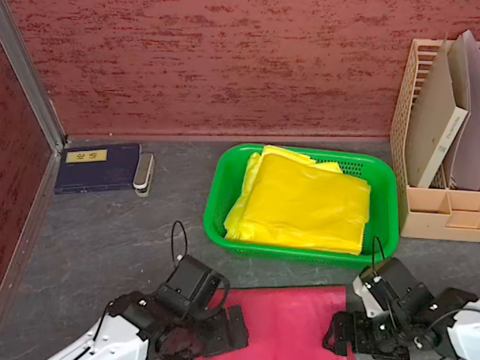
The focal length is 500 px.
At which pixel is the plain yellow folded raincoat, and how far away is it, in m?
(288, 198), 1.020 m
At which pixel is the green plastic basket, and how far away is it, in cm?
(368, 164), 106.5 cm
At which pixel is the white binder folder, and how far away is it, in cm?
(430, 142), 96.7 cm
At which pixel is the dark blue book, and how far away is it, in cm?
(99, 167), 116.9 cm
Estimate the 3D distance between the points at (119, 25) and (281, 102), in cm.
39.7
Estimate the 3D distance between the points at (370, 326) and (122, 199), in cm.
62.2
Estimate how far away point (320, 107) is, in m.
1.194
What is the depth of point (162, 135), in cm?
126.6
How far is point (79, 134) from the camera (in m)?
1.259
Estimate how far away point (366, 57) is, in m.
1.082
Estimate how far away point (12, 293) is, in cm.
101.1
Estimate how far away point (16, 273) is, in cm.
104.0
